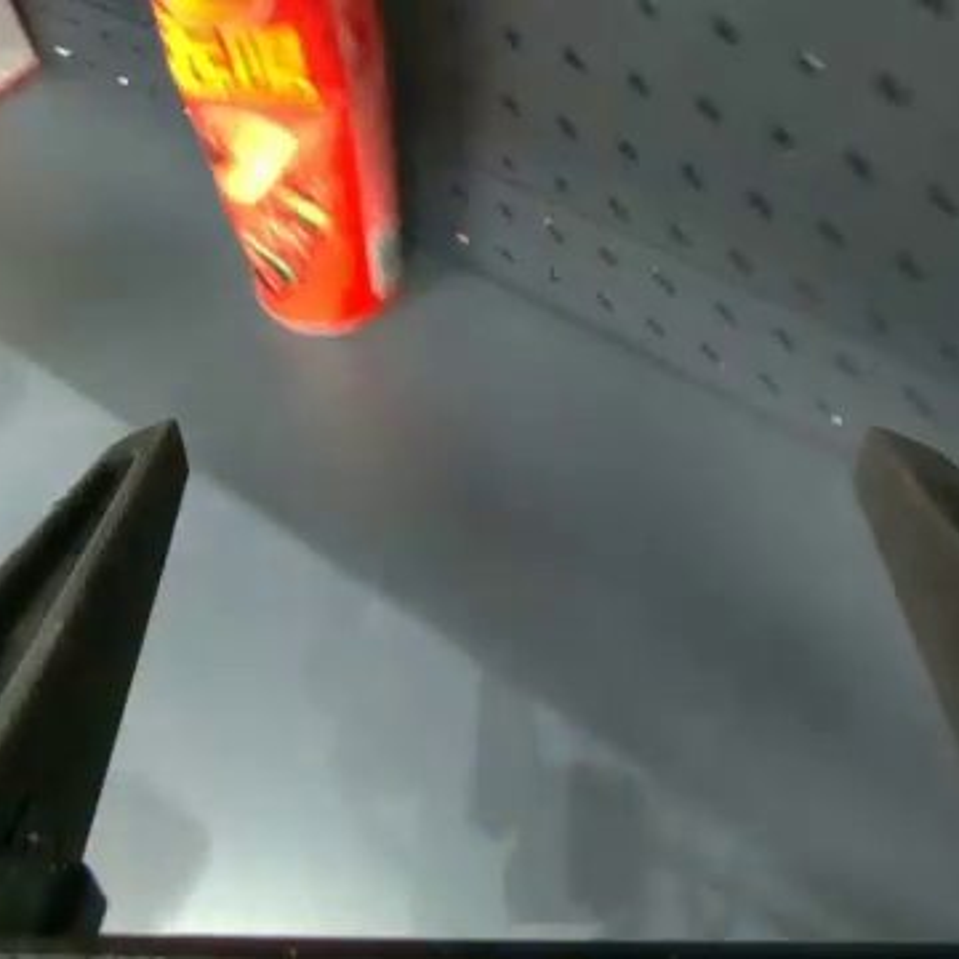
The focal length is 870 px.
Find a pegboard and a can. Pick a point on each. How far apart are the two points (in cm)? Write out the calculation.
Pegboard: pixel (875, 203), depth: about 28.3 cm
Can: pixel (275, 62), depth: about 28.7 cm
Offset across the image: about 20.2 cm
Depth offset = 28.7 - 28.3 = 0.4 cm
Distance = sqrt(offset across the image^2 + depth offset^2) = sqrt(20.2^2 + 0.4^2) = 20.2 cm
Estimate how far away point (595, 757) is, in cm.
29.4
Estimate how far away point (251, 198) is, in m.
0.34
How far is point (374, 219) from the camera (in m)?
0.36
